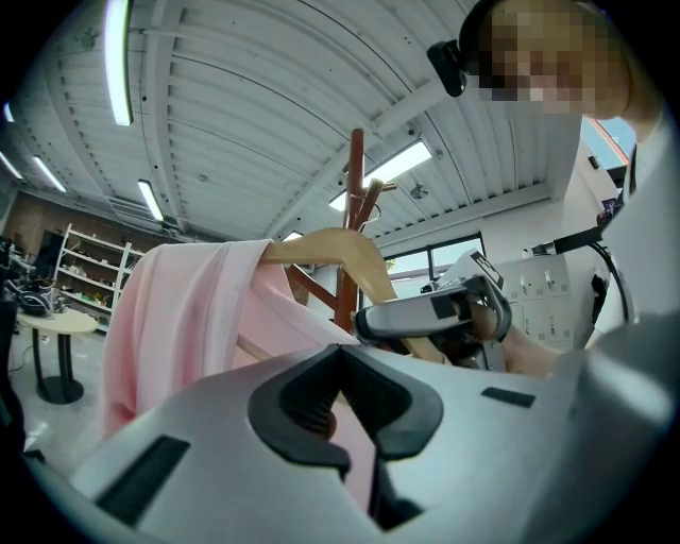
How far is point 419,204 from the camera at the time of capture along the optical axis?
2328 mm

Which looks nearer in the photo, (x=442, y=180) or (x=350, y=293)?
(x=350, y=293)

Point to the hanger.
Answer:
(330,247)

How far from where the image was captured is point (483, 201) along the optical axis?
1930 mm

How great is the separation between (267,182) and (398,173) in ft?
5.801

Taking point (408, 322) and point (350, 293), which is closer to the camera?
point (408, 322)

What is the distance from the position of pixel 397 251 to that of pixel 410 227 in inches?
22.65

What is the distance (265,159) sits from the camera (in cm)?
163.0

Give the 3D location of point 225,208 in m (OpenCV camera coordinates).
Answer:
(-2.209, -1.190, 2.594)

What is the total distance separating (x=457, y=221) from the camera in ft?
7.489

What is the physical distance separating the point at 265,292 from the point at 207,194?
10.756 ft

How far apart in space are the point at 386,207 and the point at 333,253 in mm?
2700

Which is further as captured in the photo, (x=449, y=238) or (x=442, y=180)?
(x=449, y=238)

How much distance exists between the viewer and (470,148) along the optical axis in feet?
3.935

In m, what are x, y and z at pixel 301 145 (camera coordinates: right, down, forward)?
(-0.432, -1.368, 1.463)

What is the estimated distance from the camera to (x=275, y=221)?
2.936m

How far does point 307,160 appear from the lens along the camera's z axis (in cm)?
168.3

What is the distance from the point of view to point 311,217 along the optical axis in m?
2.887
